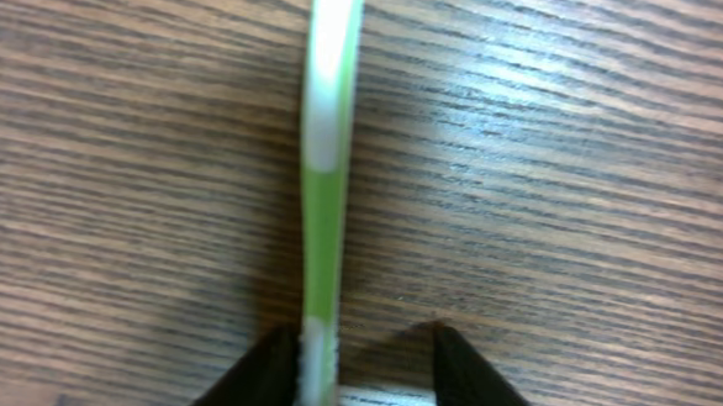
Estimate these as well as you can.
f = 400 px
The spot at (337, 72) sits 3.4 in from the camera.
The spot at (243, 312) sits 3.8 in from the camera.
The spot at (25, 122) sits 3.6 in from the camera.
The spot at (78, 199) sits 3.7 in from the camera.
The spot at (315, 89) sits 3.4 in from the camera.
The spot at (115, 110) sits 3.6 in from the camera.
